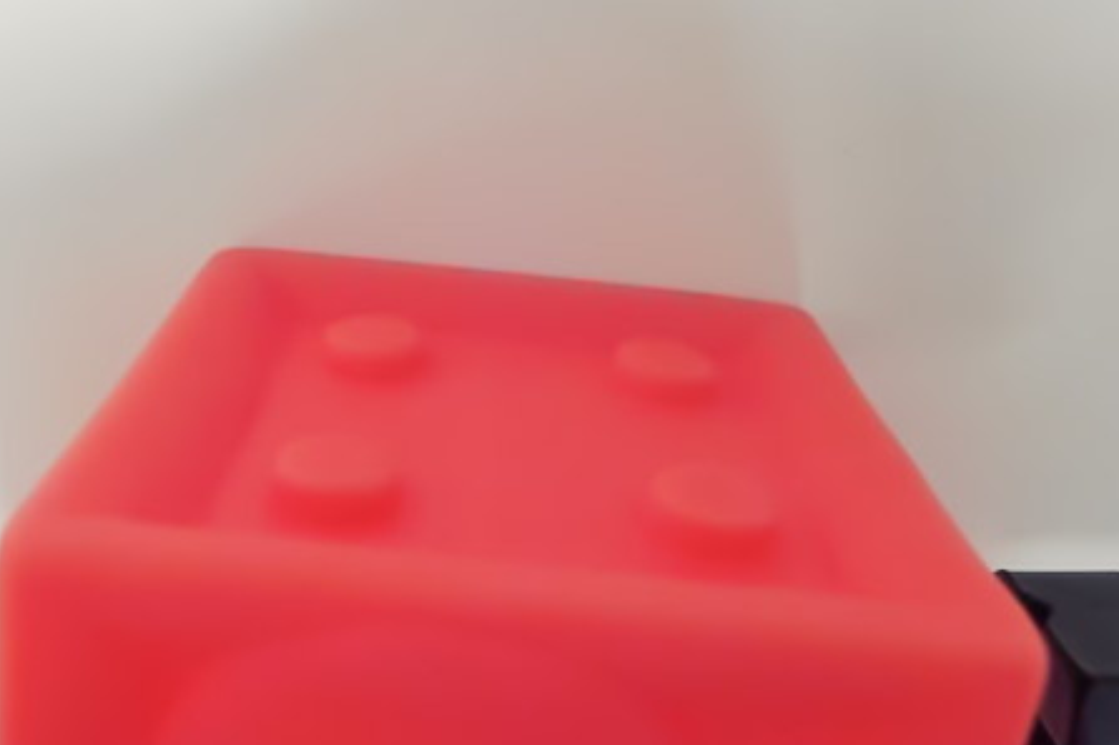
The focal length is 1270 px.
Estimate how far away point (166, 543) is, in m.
0.066
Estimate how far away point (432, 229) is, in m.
0.112
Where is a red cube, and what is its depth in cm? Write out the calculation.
Pixel: (422, 560)
Edge pixels: (1, 555), (974, 555)
Size in pixels = 974 - 1 = 973 px
True size ≈ 5.3 cm
Distance = focal length · true size / size in pixels = 1270 · 5.3 / 973 = 6.9 cm
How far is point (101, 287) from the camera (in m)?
0.114
